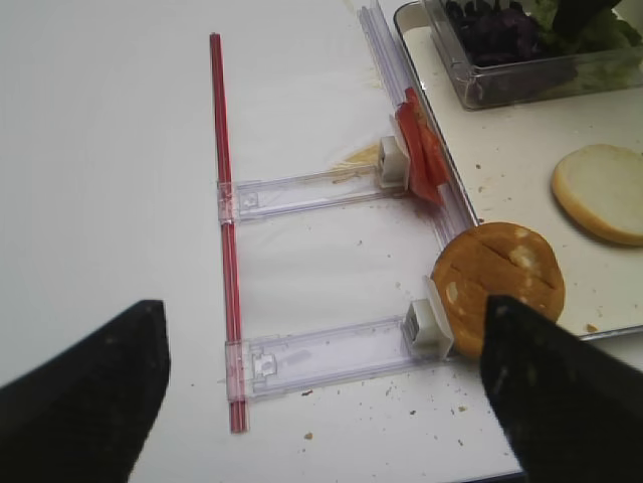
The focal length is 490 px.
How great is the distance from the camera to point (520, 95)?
438 mm

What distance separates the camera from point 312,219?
1.276 ft

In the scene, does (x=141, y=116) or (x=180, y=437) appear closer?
(x=180, y=437)

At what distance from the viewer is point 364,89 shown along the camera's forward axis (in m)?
0.47

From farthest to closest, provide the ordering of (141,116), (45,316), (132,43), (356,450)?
1. (132,43)
2. (141,116)
3. (45,316)
4. (356,450)

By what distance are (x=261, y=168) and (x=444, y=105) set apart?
177mm

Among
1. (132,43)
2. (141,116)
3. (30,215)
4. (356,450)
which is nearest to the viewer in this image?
(356,450)

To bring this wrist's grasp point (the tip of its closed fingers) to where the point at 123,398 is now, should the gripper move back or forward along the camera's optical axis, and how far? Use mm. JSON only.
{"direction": "back", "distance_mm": 26}

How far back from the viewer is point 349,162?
1.381ft

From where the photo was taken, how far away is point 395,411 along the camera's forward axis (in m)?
0.31

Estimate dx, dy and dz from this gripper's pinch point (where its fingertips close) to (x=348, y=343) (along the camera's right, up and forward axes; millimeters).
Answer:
(16, -56, 210)

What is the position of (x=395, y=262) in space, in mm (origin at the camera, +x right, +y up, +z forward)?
(54, -32, 366)

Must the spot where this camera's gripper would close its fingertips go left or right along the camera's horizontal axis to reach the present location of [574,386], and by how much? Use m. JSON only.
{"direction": "right", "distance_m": 0.041}

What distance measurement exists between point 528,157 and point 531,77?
0.226ft

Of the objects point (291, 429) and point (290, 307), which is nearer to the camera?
point (291, 429)

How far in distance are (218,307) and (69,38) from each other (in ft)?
1.17

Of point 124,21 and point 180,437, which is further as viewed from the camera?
point 124,21

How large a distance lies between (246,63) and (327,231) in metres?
0.21

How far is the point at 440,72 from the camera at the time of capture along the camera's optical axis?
476 millimetres

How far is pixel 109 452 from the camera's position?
9.0 cm

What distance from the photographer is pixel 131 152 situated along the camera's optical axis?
1.406 ft

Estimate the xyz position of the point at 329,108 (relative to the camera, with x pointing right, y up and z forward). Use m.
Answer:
(0.006, 0.103, 0.458)

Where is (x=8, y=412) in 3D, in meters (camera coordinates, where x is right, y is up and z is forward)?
(-0.044, -0.027, 0.070)

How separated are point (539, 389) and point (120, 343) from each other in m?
0.08

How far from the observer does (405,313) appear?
0.34 metres

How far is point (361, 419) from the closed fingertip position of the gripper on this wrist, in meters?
0.21

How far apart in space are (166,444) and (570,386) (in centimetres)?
27.6
